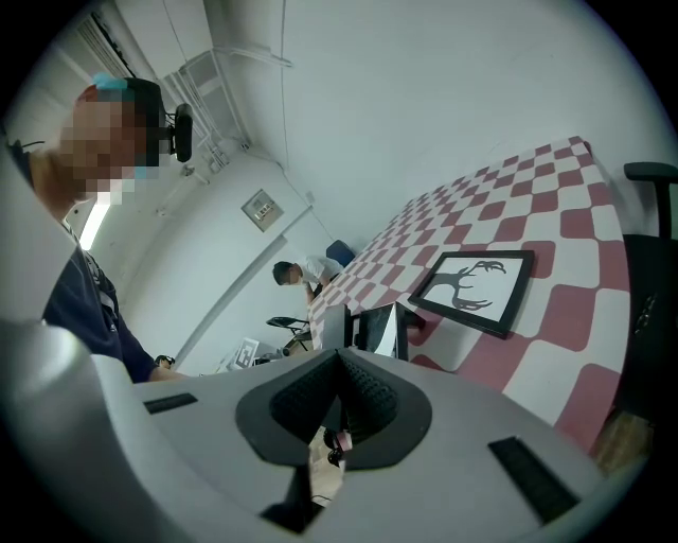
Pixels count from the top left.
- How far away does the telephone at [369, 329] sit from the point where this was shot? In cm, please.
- 22.4 centimeters.
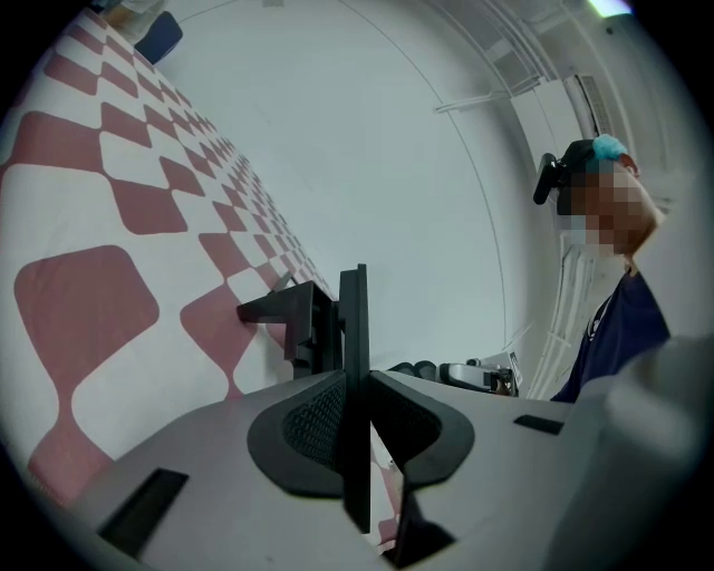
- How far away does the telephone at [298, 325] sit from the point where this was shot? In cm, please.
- 12.1 centimeters.
